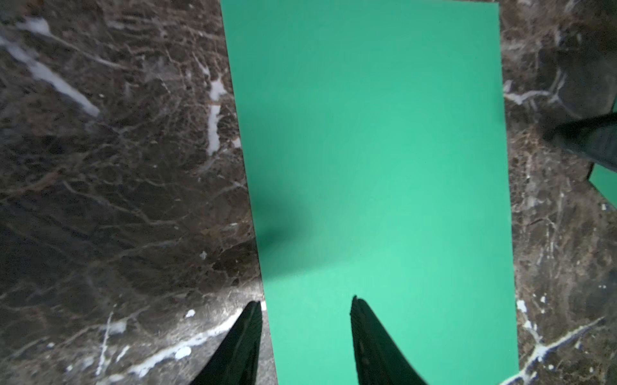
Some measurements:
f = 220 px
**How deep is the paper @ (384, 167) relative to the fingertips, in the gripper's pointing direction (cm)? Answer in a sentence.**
The fingertips would draw even with the paper @ (384, 167) after a forward move of 7.6cm.

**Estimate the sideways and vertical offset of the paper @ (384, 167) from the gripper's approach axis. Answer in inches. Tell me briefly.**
It's 2.2in right and 1.3in up in the gripper's frame.

